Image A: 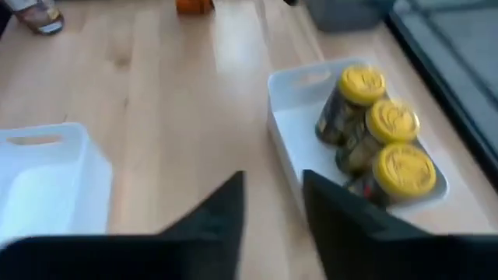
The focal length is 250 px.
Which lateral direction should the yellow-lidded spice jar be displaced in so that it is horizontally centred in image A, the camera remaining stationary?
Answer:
left
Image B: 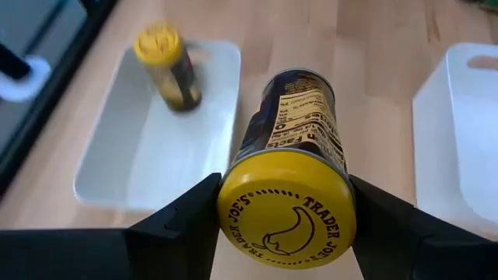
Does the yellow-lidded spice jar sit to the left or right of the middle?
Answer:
left
